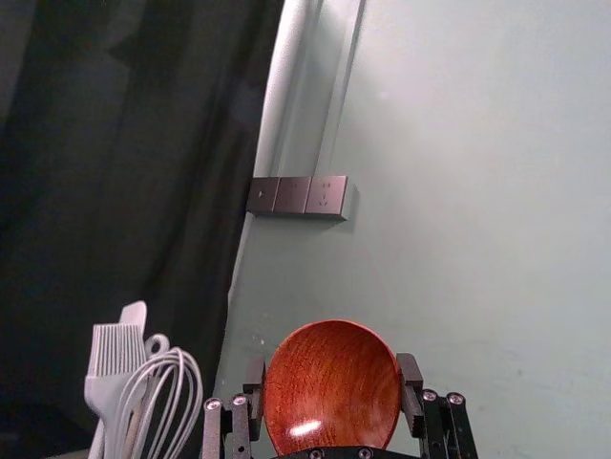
* **depth reading for point 440,155:** 0.720 m
* **point 271,163–point 464,40 distance:** 0.512 m
* **nearest to cam (point 271,163|point 486,226):** point 486,226
* **foreground pick, point 317,19 vs point 464,40:** point 464,40
